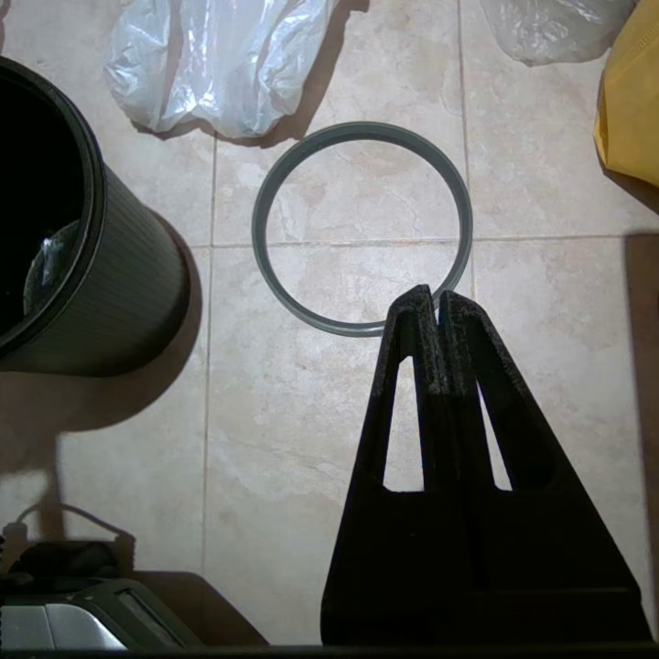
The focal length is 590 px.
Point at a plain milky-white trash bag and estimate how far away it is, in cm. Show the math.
Location: (210, 58)
Edges: (104, 69), (309, 69)
Size in pixels = 309 - 104 = 205 px
Real size ≈ 23.3 cm
Depth = focal length * real size / size in pixels = 590 * 23.3 / 205 = 67.1 cm
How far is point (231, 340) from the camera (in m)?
0.677
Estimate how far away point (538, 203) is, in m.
0.694
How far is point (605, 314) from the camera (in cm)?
67.2
